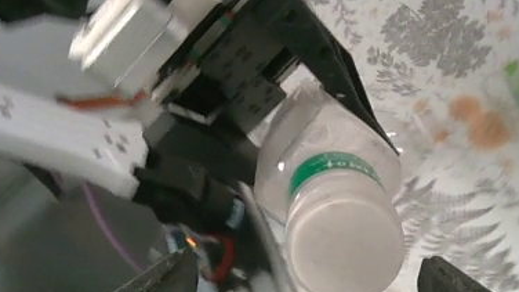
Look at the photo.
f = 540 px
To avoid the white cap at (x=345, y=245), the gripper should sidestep left.
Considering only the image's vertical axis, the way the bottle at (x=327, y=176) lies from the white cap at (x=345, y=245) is up.
